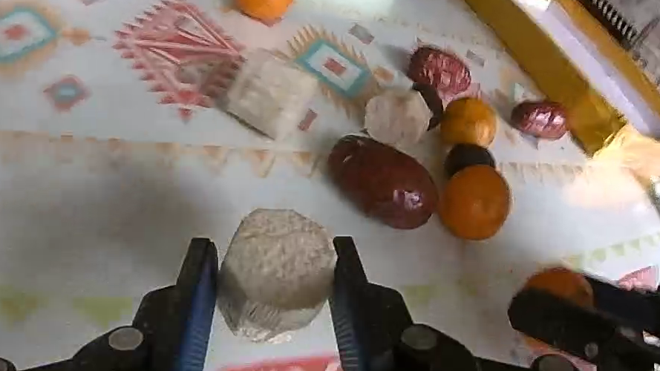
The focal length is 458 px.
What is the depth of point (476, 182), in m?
0.188
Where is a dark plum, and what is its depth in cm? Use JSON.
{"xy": [469, 157], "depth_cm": 21.3}
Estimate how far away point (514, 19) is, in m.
0.377
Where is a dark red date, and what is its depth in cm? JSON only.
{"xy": [383, 181], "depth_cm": 17.7}
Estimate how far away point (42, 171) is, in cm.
15.9
